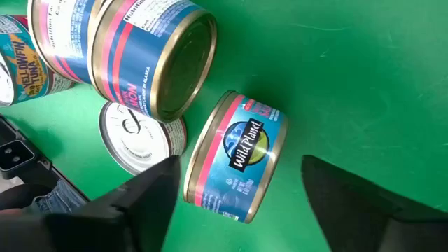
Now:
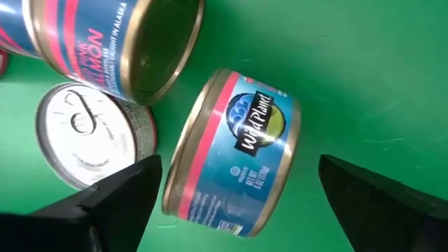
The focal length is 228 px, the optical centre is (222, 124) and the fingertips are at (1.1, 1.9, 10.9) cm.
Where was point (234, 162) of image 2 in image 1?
[228, 175]
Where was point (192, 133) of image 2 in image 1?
[201, 149]
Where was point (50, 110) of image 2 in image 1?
[108, 115]
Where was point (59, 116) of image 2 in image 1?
[114, 120]
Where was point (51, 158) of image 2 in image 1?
[111, 148]
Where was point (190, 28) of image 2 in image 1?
[205, 59]
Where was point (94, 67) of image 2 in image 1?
[133, 104]
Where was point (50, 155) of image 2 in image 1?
[110, 146]
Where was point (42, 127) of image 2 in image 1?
[104, 127]
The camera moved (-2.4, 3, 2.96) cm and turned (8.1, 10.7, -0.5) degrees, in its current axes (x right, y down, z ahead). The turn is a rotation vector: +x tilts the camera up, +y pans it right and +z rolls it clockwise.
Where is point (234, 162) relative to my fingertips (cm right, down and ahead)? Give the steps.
In image 1: (228, 175)
Lens distortion: small
Corrected for the turn = (228, 175) rotated by (-8.1, -10.7, 0.5) degrees = (184, 211)
Parallax in x = 184 - 234 = -50 px
Pixels from centre = 184 - 222 = -38 px
Depth = (focal length * move right - pixels from centre * move ahead) / parallax = (228 * (-2.4) - (-38) * 2.96) / (-50) = (-547.2 - (-112.48)) / (-50) = -434.72 / (-50) = 8.7 cm
Right of the camera = (x - centre x) * depth / focal length = (234 - 222) * 8.7 / 228 = 0.5 cm
Down from the camera = (y - centre y) * depth / focal length = (162 - 124) * 8.7 / 228 = 1.4 cm
Offset = (right, down, depth) - fingertips = (0.5, 1.4, 8.7) - (1.1, 1.9, 10.9) = (-0.6, -0.5, -2.2) cm
Is that point where the fingertips would close? maybe
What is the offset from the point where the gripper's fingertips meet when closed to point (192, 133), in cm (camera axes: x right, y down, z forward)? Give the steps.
In image 1: (201, 149)
Lens distortion: small
Corrected for the turn = (201, 149) rotated by (-8.1, -10.7, 0.5) degrees = (155, 184)
Parallax in y = 184 - 133 = 51 px
Pixels from centre = 184 - 124 = 60 px
Depth = (focal length * move down - pixels from centre * move ahead) / parallax = (228 * 3 - 60 * 2.96) / 51 = (684 - 177.6) / 51 = 506.4 / 51 = 9.9 cm
Right of the camera = (x - centre x) * depth / focal length = (192 - 222) * 9.9 / 228 = -1.3 cm
Down from the camera = (y - centre y) * depth / focal length = (133 - 124) * 9.9 / 228 = 0.4 cm
Offset = (right, down, depth) - fingertips = (-1.3, 0.4, 9.9) - (1.1, 1.9, 10.9) = (-2.4, -1.5, -1.0) cm
Is that point where the fingertips would close? maybe
